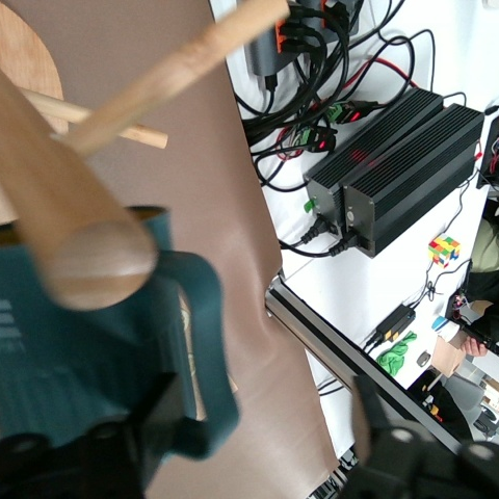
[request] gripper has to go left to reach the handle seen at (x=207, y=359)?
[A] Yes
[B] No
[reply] [A]
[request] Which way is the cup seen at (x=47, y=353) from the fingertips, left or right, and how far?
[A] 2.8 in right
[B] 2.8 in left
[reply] [B]
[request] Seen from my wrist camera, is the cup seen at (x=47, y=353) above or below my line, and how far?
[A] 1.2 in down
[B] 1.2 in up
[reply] [B]
